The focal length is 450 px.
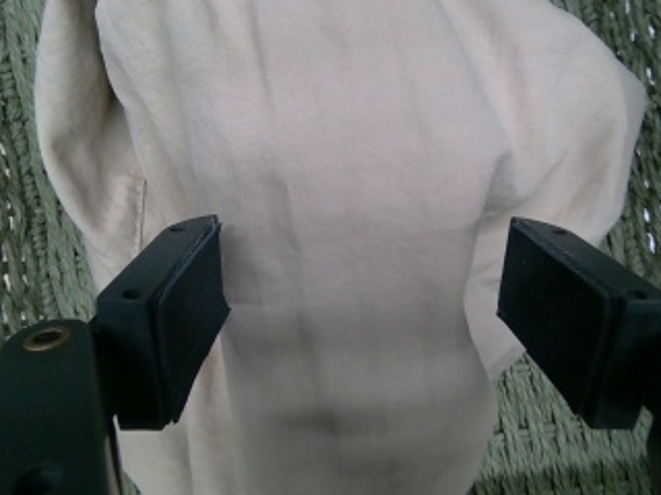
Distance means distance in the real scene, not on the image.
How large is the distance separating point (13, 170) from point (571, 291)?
0.215 m

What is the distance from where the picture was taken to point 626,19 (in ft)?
0.591

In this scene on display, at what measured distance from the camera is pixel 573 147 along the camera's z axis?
126 millimetres

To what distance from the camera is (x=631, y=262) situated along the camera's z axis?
0.596 ft

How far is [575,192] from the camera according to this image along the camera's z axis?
13.0cm

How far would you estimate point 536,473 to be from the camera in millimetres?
186

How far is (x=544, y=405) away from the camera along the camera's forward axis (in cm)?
18.6

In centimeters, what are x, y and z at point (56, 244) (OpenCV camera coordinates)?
(-12.2, -0.1, 20.0)

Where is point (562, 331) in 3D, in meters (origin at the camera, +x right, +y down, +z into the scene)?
(0.043, 0.016, 0.082)

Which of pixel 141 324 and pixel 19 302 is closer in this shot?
pixel 141 324

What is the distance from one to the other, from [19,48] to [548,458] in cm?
29.0

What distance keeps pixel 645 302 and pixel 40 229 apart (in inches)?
8.72

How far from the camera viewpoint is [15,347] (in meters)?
0.067

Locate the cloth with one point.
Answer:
(331, 207)

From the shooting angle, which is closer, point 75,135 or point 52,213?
point 75,135

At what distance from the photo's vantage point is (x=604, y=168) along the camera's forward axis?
129 millimetres

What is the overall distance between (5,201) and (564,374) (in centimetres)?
20.8

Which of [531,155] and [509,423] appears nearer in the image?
[531,155]
